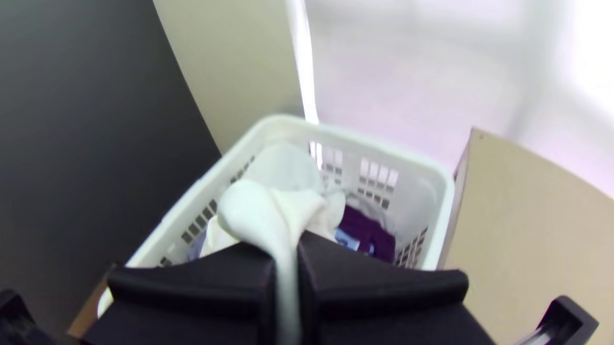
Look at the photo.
<question>Could you estimate how far the surface at column 413, row 167 is from the camera? (Unit: m)</question>
<answer>0.432 metres</answer>
<question>Find the real distance, not the image one, between the surface at column 187, row 178 and the basket @ column 412, row 160. (Unit: m)</question>
<answer>1.000 metres</answer>
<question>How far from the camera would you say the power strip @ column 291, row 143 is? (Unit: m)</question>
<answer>This image doesn't seem to have a power strip in it.</answer>
<question>please estimate depth for the surface at column 318, row 60
(Unit: m)</question>
<answer>0.581 metres</answer>
